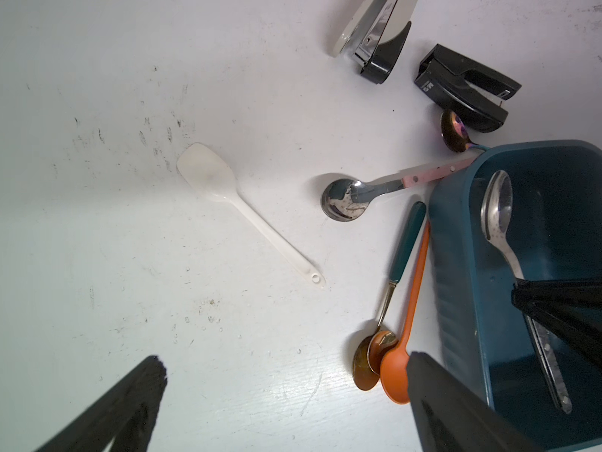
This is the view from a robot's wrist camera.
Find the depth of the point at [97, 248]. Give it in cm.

22.7cm

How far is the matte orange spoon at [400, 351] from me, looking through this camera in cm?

26.4cm

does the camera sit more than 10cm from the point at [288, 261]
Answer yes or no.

yes

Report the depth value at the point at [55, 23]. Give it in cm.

23.0cm

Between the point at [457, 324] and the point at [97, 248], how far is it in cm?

34.3cm

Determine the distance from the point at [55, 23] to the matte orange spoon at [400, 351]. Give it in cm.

45.5cm

